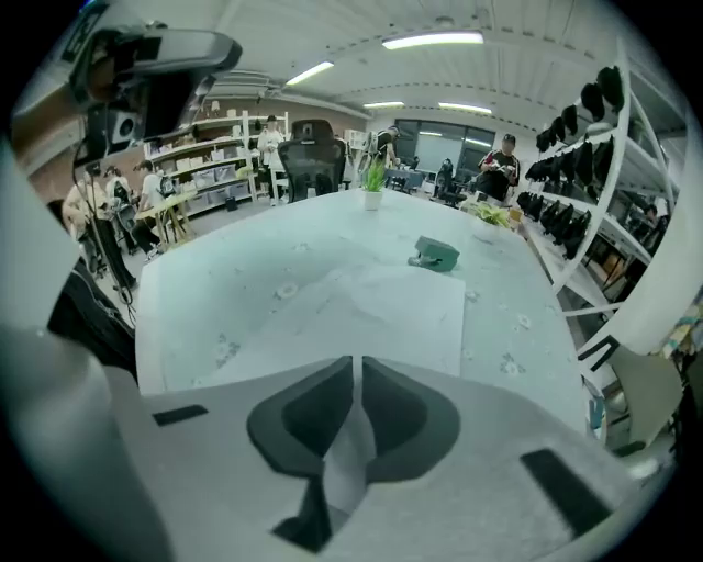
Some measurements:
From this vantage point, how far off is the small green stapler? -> I'd estimate 19.1 centimetres.
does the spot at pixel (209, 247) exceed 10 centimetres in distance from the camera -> Yes
